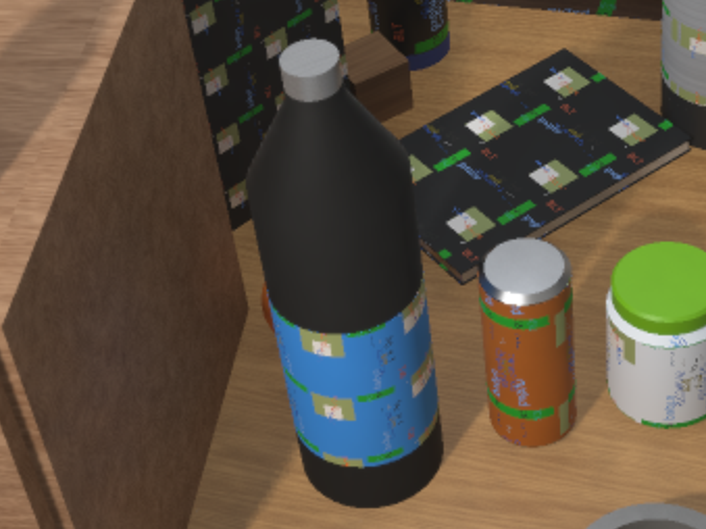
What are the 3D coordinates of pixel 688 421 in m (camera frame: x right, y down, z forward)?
(0.201, 0.094, 1.089)

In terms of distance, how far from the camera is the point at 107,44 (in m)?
0.918

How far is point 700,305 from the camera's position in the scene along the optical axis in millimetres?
1034

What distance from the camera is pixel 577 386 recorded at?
3.710 ft

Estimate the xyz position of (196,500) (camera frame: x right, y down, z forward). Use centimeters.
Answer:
(-9.6, 14.5, 109.8)

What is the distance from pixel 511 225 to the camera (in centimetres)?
122.1

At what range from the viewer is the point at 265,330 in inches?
47.00

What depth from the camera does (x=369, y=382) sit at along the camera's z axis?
1.001m

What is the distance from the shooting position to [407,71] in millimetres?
1312

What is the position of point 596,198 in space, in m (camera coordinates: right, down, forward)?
(0.167, -0.045, 1.240)

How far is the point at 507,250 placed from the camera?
3.386 feet

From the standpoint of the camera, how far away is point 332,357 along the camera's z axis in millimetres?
985
